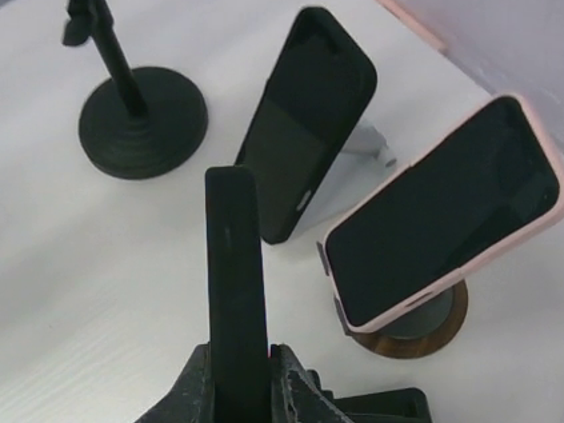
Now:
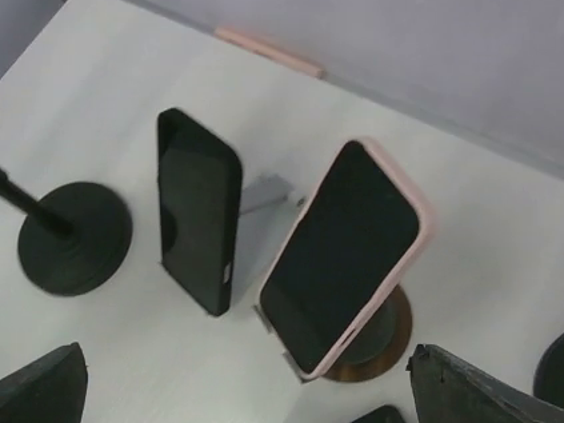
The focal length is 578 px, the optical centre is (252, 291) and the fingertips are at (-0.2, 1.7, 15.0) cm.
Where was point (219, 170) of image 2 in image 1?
[348, 85]
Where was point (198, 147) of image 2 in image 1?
[331, 55]
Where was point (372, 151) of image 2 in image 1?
[526, 112]
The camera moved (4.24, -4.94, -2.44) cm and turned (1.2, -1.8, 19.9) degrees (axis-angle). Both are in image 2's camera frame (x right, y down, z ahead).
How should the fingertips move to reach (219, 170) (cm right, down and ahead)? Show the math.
Match in image 1: (348, 85)
Lens distortion: small
Without the rotation = (348, 85) rotated by (-1.2, 1.8, -19.9) degrees = (292, 74)
Disparity in y = 74 - 170 = -96 px
Pixels from centre = 74 - 291 = -217 px
Depth = (focal length · move down - pixels from centre · move ahead) / disparity = (578 · (-4.94) - (-217) · (-2.44)) / (-96) = (-2855.32 - 529.48) / (-96) = -3384.8 / (-96) = 35.3 cm
Right of the camera = (x - centre x) · depth / focal length = (219 - 252) · 35.3 / 578 = -2.0 cm
Down from the camera = (y - centre y) · depth / focal length = (170 - 291) · 35.3 / 578 = -7.4 cm
From the fingertips = (right, down, depth) - fingertips = (-2.0, -7.4, 35.3) - (-0.2, 1.7, 15.0) = (-1.8, -9.1, 20.3) cm
Would the fingertips close on that exact spot? no
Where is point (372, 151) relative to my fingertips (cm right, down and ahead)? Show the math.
Match in image 1: (526, 112)
Lens distortion: small
Without the rotation = (526, 112) rotated by (-1.2, 1.8, -19.9) degrees = (470, 37)
Disparity in y = 37 - 151 = -114 px
Pixels from centre = 37 - 291 = -254 px
Depth = (focal length · move down - pixels from centre · move ahead) / disparity = (578 · (-4.94) - (-254) · (-2.44)) / (-114) = (-2855.32 - 619.76) / (-114) = -3475.08 / (-114) = 30.5 cm
Right of the camera = (x - centre x) · depth / focal length = (372 - 252) · 30.5 / 578 = 6.3 cm
Down from the camera = (y - centre y) · depth / focal length = (151 - 291) · 30.5 / 578 = -7.4 cm
From the fingertips = (right, down, depth) - fingertips = (6.3, -7.4, 30.5) - (-0.2, 1.7, 15.0) = (6.5, -9.1, 15.5) cm
Would the fingertips close on that exact spot? no
